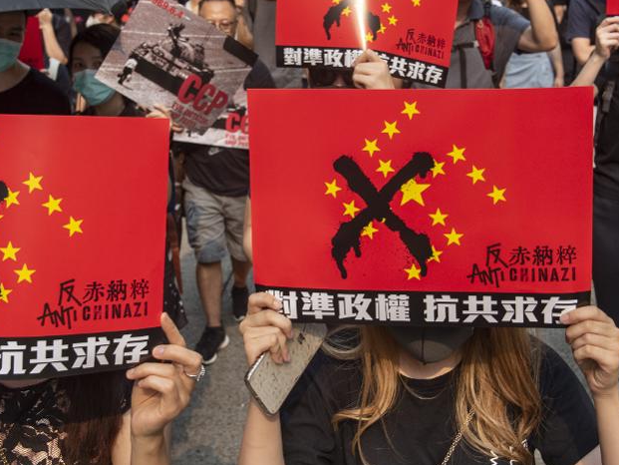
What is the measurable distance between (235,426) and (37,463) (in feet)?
8.40

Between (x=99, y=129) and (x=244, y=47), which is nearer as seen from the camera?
(x=99, y=129)

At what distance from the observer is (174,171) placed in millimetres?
5484

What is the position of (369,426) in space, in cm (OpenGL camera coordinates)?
(13, -43, -211)

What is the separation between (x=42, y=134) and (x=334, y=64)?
74.8 inches

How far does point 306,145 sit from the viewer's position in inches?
76.0

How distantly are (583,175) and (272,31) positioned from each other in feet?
15.2

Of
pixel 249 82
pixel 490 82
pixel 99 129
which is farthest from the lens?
pixel 249 82

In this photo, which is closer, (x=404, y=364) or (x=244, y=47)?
(x=404, y=364)

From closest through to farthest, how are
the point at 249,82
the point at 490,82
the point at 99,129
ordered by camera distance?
the point at 99,129 → the point at 490,82 → the point at 249,82

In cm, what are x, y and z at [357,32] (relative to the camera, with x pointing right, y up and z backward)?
(18, 76, -360)

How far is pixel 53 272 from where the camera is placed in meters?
1.90

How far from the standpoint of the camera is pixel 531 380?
2.14 metres

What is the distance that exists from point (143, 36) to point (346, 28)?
1.31 meters

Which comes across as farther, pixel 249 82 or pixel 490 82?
pixel 249 82

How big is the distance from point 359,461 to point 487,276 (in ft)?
1.66

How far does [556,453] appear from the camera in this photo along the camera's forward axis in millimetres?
2129

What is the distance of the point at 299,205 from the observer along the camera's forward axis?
1965 mm

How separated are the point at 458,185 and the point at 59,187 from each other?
80 cm

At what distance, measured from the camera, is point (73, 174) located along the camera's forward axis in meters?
1.91

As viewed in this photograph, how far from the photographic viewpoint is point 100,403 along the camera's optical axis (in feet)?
7.12

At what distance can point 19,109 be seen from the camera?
14.4ft

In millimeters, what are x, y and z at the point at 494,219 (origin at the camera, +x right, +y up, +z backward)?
(377, 27, -1943)
